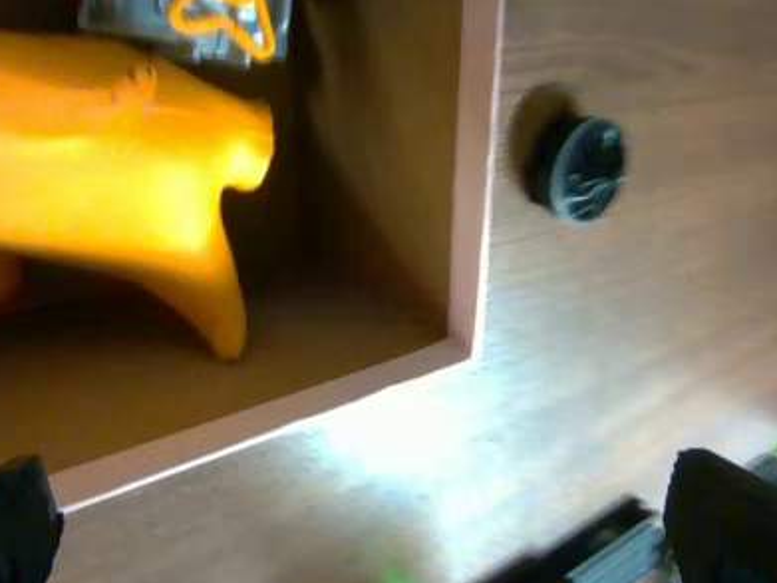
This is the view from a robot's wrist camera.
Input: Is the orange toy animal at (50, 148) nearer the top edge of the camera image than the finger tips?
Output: yes
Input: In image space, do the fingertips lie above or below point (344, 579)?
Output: above
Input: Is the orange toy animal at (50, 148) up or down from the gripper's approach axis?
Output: up
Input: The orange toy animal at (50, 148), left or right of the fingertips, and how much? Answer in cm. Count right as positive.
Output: -6.9
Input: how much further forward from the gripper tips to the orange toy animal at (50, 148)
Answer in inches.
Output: 2.6
